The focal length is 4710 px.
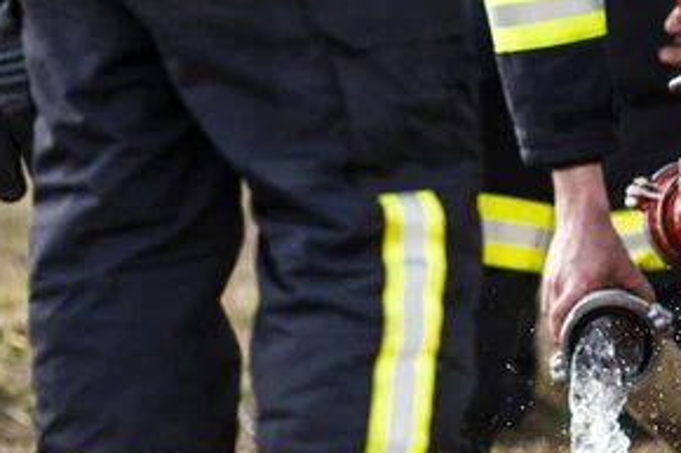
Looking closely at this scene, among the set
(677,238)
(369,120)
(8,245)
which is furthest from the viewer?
(8,245)

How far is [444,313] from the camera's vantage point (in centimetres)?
403

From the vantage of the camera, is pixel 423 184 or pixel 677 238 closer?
pixel 423 184

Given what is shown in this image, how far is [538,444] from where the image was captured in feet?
26.7

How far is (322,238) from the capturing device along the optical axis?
13.0ft

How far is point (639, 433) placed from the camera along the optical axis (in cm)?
779

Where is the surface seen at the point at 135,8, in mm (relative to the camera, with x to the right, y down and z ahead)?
(-177, -188, 4060)

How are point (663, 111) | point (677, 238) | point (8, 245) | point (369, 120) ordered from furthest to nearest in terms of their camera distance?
point (8, 245), point (663, 111), point (677, 238), point (369, 120)

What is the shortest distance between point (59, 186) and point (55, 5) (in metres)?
0.16

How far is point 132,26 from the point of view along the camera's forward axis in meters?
4.15

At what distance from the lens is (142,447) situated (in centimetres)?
414

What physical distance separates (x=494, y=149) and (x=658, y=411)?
1.60ft

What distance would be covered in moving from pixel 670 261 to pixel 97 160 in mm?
1786

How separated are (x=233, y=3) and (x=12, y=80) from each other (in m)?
1.34

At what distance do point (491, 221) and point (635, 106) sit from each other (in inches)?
21.4

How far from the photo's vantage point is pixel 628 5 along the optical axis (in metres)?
7.43

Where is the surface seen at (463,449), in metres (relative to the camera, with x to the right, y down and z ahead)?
(0.18, 0.33, 6.93)

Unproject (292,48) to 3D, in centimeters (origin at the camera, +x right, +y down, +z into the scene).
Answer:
(-4, -15, 398)

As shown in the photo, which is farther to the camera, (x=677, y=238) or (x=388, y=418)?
(x=677, y=238)

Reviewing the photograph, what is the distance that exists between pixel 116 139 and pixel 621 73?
341 cm

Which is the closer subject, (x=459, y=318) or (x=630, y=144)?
(x=459, y=318)

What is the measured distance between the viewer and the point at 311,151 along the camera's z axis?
156 inches

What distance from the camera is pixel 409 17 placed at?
401 centimetres
